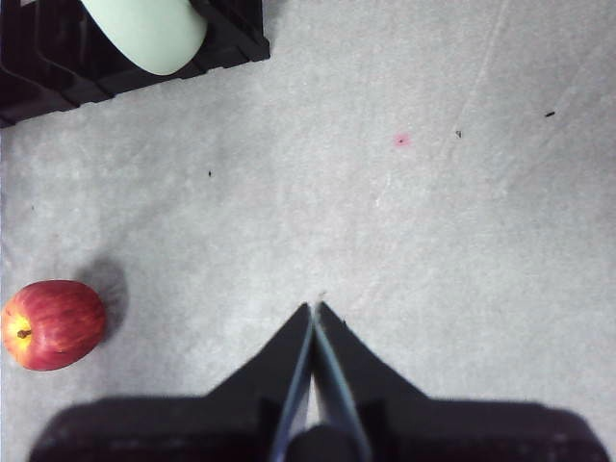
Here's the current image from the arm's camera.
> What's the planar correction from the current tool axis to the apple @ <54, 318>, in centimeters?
20.1 centimeters to the left, then 11.3 centimeters down.
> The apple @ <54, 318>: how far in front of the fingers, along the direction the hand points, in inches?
Approx. 6.9 inches.
